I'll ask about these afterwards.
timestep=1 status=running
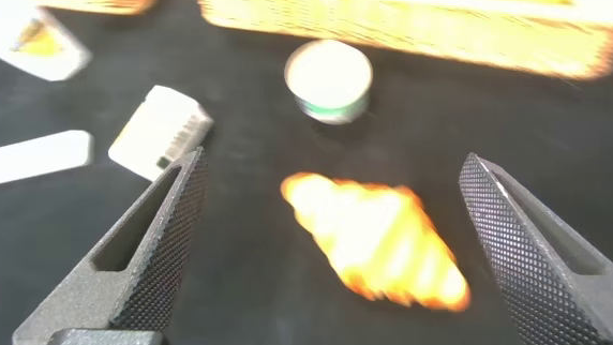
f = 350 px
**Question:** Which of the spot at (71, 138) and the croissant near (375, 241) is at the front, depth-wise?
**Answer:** Between the croissant near (375, 241) and the spot at (71, 138), the nearer to the camera turns out to be the croissant near (375, 241).

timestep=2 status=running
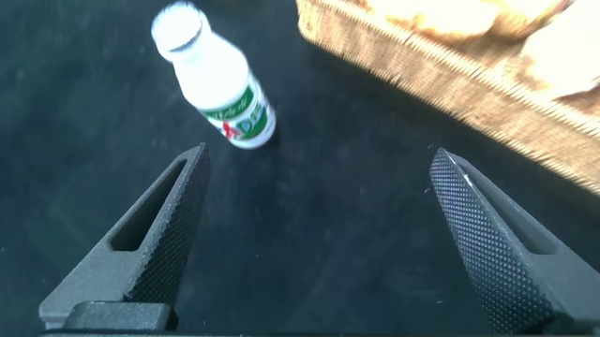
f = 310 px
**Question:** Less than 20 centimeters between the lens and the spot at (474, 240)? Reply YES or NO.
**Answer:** YES

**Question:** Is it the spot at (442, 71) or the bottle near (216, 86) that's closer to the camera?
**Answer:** Of the two, the spot at (442, 71) and the bottle near (216, 86), the one nearest the camera is the bottle near (216, 86).

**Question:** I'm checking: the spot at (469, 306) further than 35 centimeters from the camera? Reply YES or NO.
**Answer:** NO

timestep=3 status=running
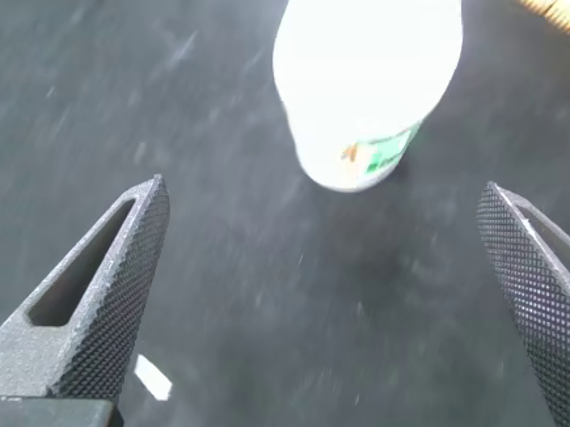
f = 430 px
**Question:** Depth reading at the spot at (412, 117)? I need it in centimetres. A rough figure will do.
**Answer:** The spot at (412, 117) lies at roughly 12 centimeters from the camera.

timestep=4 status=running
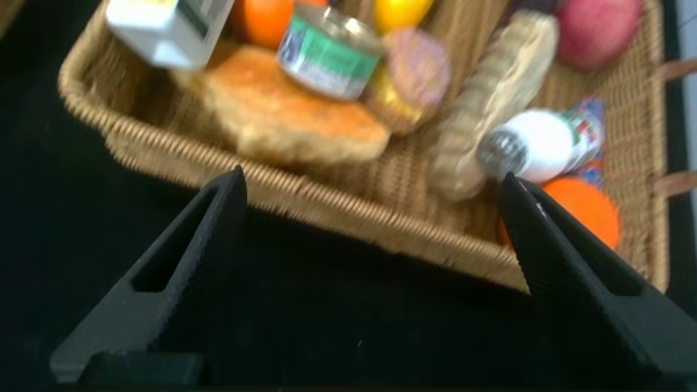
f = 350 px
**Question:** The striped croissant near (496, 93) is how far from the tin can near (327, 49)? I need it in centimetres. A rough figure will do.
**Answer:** The straight-line distance between the tin can near (327, 49) and the striped croissant near (496, 93) is 13 centimeters.

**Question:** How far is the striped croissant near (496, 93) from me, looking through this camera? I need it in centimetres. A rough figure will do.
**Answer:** The z-distance from the camera to the striped croissant near (496, 93) is 25 centimeters.

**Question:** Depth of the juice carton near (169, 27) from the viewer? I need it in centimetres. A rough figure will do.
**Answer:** Along the camera's viewing axis, the juice carton near (169, 27) is 18 centimeters out.

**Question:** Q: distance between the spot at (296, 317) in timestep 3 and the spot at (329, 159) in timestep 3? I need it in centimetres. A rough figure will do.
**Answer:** The direct distance between the spot at (296, 317) in timestep 3 and the spot at (329, 159) in timestep 3 works out to 8 centimeters.

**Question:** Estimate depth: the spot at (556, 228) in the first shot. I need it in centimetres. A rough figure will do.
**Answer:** The distance from the camera to the spot at (556, 228) in the first shot is 9 centimeters.

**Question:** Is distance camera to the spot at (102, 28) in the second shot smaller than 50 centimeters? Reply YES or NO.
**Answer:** YES

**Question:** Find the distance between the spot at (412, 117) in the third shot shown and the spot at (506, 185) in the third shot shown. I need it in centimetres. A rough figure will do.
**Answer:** The distance from the spot at (412, 117) in the third shot shown to the spot at (506, 185) in the third shot shown is 11 centimeters.

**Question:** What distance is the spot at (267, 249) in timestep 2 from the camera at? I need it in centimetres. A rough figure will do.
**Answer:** The depth of the spot at (267, 249) in timestep 2 is 27 centimeters.

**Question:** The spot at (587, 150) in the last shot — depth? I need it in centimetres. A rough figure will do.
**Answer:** The z-distance from the camera to the spot at (587, 150) in the last shot is 28 centimeters.

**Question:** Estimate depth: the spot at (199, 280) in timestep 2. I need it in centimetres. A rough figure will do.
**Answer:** The spot at (199, 280) in timestep 2 lies at roughly 28 centimeters from the camera.

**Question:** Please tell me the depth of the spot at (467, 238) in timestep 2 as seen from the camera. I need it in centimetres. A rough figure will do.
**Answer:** The estimated depth of the spot at (467, 238) in timestep 2 from the camera is 10 centimeters.

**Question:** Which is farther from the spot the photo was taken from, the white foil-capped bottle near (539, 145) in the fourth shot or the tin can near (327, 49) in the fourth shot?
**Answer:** Comparing the white foil-capped bottle near (539, 145) in the fourth shot with the tin can near (327, 49) in the fourth shot, the object at greater depth is the white foil-capped bottle.

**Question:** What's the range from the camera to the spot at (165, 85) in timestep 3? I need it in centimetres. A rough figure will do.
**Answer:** The estimated depth of the spot at (165, 85) in timestep 3 from the camera is 23 centimeters.

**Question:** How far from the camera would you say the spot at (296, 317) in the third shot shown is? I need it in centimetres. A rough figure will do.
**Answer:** The estimated depth of the spot at (296, 317) in the third shot shown from the camera is 21 centimeters.

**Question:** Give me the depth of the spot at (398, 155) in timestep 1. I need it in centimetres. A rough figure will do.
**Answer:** The depth of the spot at (398, 155) in timestep 1 is 31 centimeters.

